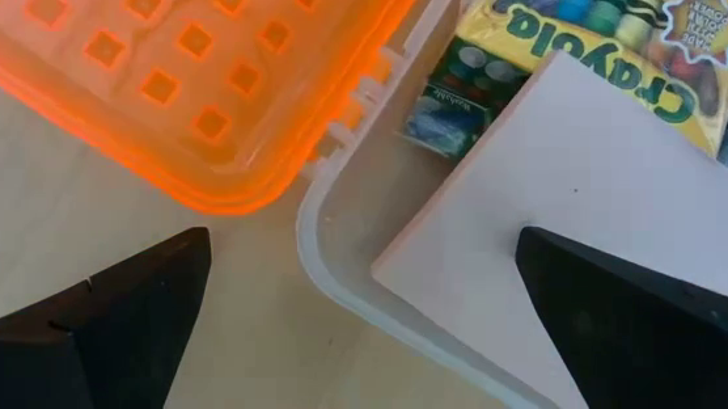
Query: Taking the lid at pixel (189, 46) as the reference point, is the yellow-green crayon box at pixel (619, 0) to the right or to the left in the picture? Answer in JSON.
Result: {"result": "right"}
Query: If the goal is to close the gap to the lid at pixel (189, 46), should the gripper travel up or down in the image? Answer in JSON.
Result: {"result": "up"}
